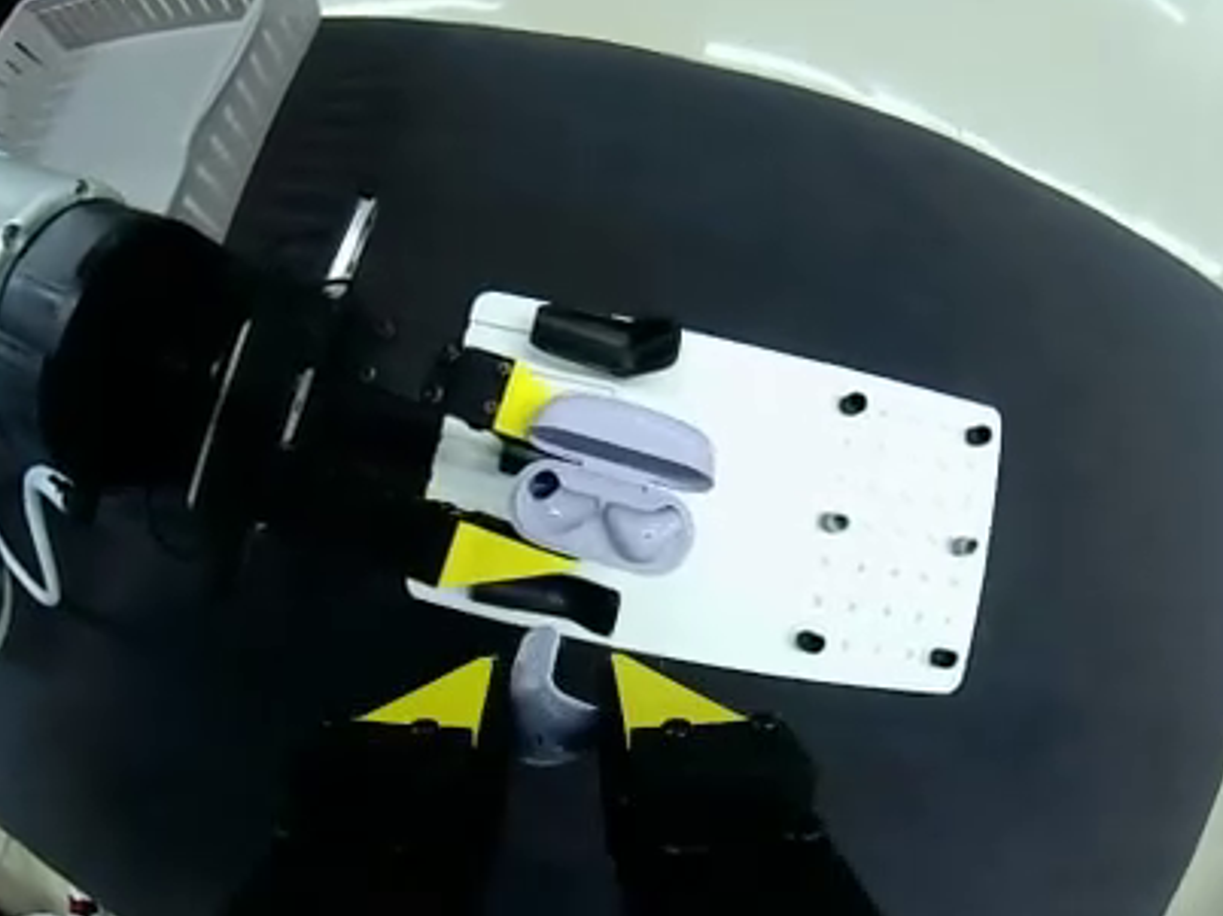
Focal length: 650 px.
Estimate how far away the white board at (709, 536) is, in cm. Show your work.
Real size ≈ 15.7 cm
Endpoints: (684, 660), (749, 347)
Size in the image = sqrt((749 - 684)^2 + (660 - 347)^2) = 320 px
Distance from the camera = focal length * real size / size in the image = 650 * 15.7 / 320 = 31.9 cm
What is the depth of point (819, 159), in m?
0.340
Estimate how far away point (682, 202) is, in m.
0.335
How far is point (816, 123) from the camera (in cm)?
34.4
